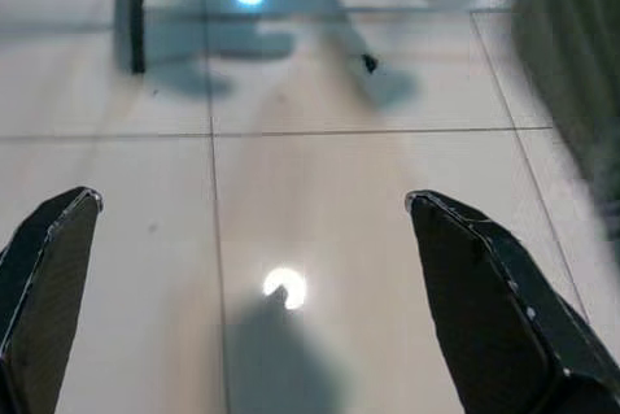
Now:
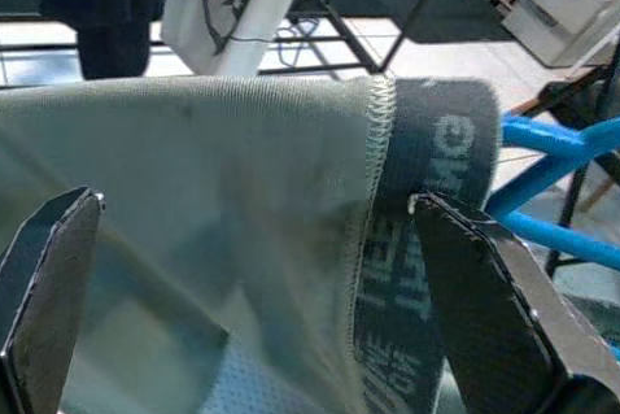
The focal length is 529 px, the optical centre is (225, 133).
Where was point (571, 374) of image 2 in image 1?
on the gripper
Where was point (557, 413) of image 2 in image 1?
on the gripper
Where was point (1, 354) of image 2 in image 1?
on the gripper
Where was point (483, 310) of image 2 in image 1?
on the gripper
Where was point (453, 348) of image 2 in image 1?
on the gripper
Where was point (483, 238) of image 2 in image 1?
on the gripper
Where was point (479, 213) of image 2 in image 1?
on the gripper
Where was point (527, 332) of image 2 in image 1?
on the gripper
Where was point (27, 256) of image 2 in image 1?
on the gripper
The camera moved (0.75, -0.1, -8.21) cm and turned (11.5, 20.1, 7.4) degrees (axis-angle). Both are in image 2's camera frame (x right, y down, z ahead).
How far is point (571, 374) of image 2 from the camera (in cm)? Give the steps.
In image 1: it moves with the camera, so can't triangulate
Depth by eye ≈ 6.4 cm
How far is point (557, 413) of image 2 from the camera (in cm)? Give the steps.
In image 1: it moves with the camera, so can't triangulate
Depth by eye ≈ 6.8 cm
